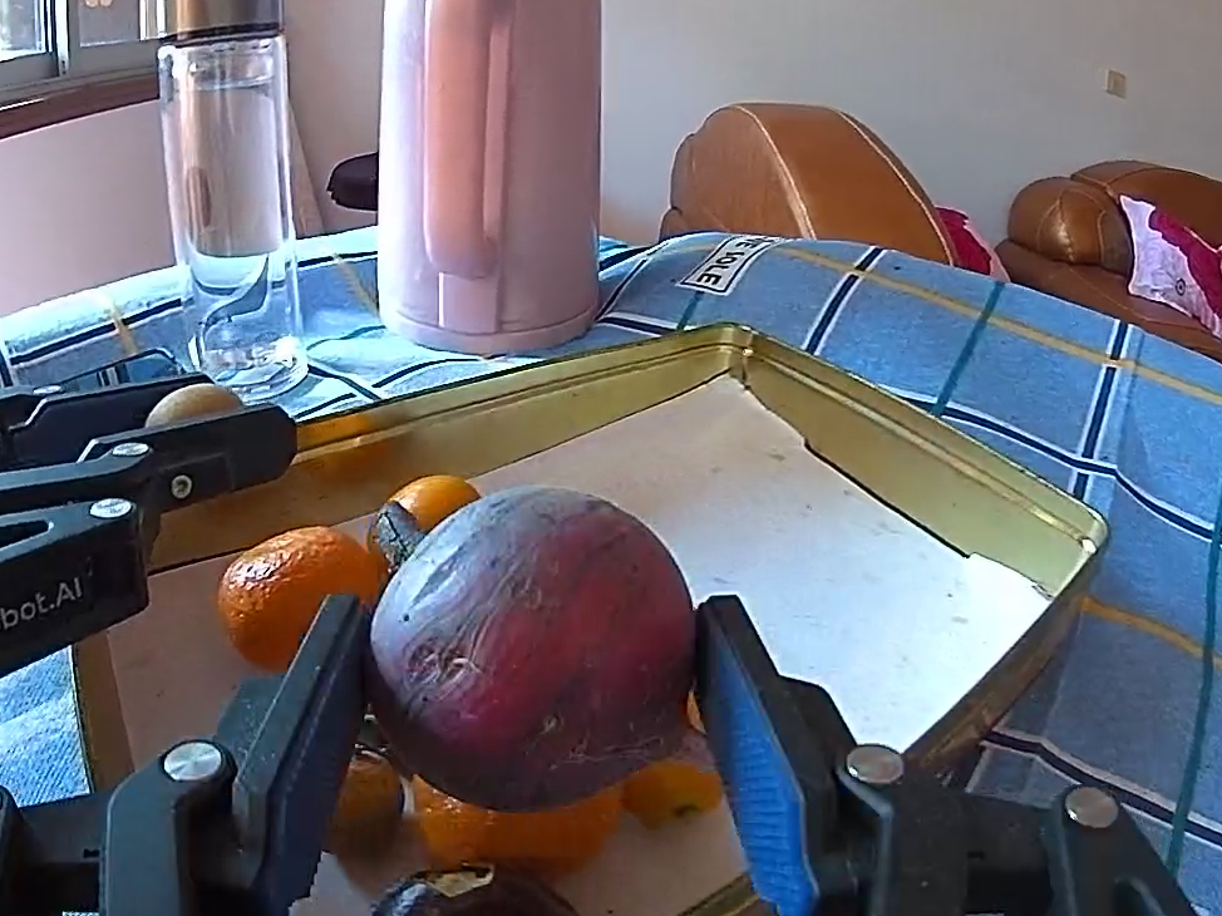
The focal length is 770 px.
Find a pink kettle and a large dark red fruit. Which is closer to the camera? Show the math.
Pink kettle: pixel (493, 39), depth ≈ 31.8 cm
Large dark red fruit: pixel (528, 674), depth ≈ 9.4 cm
Depths: 9.4 < 31.8
Answer: large dark red fruit
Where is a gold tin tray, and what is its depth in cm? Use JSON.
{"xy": [981, 503], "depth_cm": 24.5}
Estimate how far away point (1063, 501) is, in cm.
21.3
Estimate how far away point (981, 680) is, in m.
0.147
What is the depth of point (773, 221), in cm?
126.8
